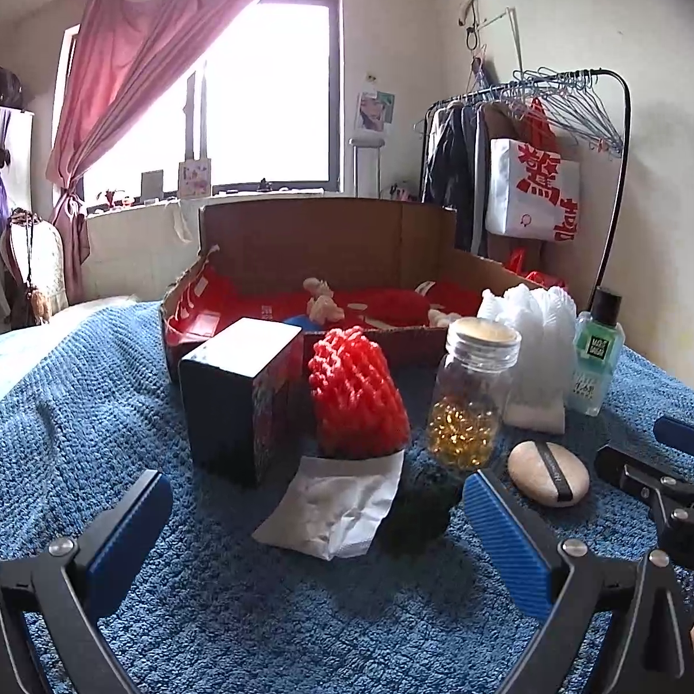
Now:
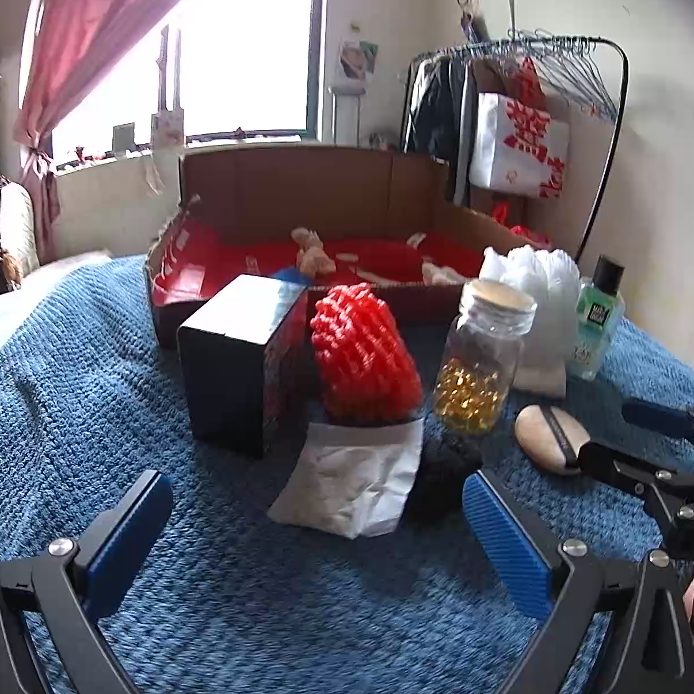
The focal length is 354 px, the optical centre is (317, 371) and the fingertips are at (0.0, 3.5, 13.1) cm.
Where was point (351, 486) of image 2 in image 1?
[332, 512]
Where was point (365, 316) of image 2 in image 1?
[356, 356]
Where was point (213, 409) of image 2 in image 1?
[210, 437]
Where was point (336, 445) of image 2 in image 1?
[324, 475]
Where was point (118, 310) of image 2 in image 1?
[137, 349]
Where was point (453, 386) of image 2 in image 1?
[442, 423]
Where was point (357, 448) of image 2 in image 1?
[341, 478]
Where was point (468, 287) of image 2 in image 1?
[454, 325]
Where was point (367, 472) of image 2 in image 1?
[347, 499]
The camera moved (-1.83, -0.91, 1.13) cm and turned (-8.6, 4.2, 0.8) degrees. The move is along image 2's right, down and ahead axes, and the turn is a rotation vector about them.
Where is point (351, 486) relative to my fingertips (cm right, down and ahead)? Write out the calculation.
In image 1: (332, 512)
Lens distortion: small
Corrected for the turn = (332, 512) rotated by (8.6, -4.2, -0.8) degrees = (307, 453)
Parallax in x = 307 − 351 = -44 px
Pixels from centre = 307 − 317 = -10 px
Depth = (focal length × move right − pixels from centre × move ahead) ÷ parallax = (354 × (-1.83) − (-10) × 1.13) ÷ (-44) = (-647.82 − (-11.3)) ÷ (-44) = -636.52 ÷ (-44) = 14.5 cm
Right of the camera ≈ 1.4 cm
Down from the camera ≈ 4.9 cm
From the fingertips = (right, down, depth) − fingertips = (1.4, 4.9, 14.5) − (0.0, 3.5, 13.1) = (1.4, 1.4, 1.4) cm
Between the fingers? maybe
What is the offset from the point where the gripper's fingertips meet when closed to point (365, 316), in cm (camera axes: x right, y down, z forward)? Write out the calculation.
In image 1: (356, 356)
Lens distortion: small
Corrected for the turn = (356, 356) rotated by (8.6, -4.2, -0.8) degrees = (330, 302)
Parallax in x = 330 − 365 = -35 px
Pixels from centre = 330 − 317 = 13 px
Depth = (focal length × move right − pixels from centre × move ahead) ÷ parallax = (354 × (-1.83) − 13 × 1.13) ÷ (-35) = (-647.82 − 14.69) ÷ (-35) = -662.51 ÷ (-35) = 18.9 cm
Right of the camera = (x − centre x) × depth ÷ focal length = (365 − 317) × 18.9 ÷ 354 = 2.6 cm
Down from the camera = (y − centre y) × depth ÷ focal length = (316 − 371) × 18.9 ÷ 354 = -2.9 cm
From the fingertips = (right, down, depth) − fingertips = (2.6, -2.9, 18.9) − (0.0, 3.5, 13.1) = (2.6, -6.4, 5.8) cm
Between the fingers? no
